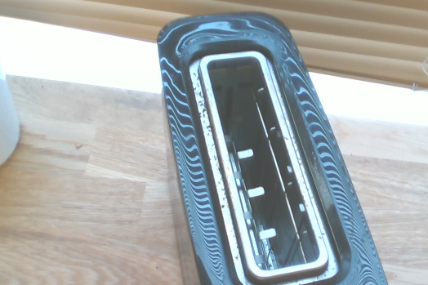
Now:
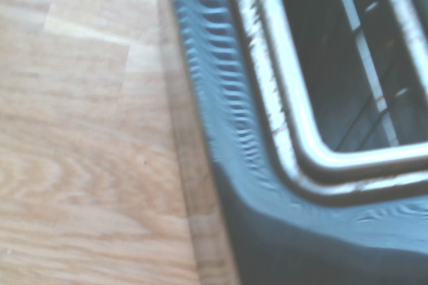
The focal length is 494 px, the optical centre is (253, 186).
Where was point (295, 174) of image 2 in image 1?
[243, 281]
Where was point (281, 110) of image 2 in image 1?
[237, 247]
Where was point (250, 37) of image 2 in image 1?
[220, 208]
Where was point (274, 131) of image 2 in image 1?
[233, 258]
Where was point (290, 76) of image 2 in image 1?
[241, 228]
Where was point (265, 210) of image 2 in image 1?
out of view
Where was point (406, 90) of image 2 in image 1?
[306, 231]
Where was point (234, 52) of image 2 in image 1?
[212, 217]
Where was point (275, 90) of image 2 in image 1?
[234, 236]
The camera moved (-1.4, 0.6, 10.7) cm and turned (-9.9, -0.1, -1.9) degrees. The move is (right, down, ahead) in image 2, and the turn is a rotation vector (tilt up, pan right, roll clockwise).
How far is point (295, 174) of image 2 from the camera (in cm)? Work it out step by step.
Same point in image 1: (243, 281)
Lens distortion: small
Without the rotation = (243, 281) rotated by (9.9, 0.1, 1.9) degrees = (242, 194)
Parallax in x = 242 - 295 = -53 px
Pixels from centre = 242 - 253 = -11 px
Depth = (focal length · move right - pixels from centre · move ahead) / parallax = (494 · (-1.4) - (-11) · 10.7) / (-53) = (-691.6 - (-117.7)) / (-53) = -573.9 / (-53) = 10.8 cm
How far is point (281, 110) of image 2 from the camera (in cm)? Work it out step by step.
Same point in image 1: (237, 247)
Lens distortion: small
Without the rotation = (237, 247) rotated by (9.9, 0.1, 1.9) degrees = (237, 161)
Parallax in y = 161 - 110 = 51 px
Pixels from centre = 161 - 186 = -25 px
Depth = (focal length · move down - pixels from centre · move ahead) / parallax = (494 · 0.6 - (-25) · 10.7) / 51 = (296.4 - (-267.5)) / 51 = 563.9 / 51 = 11.1 cm
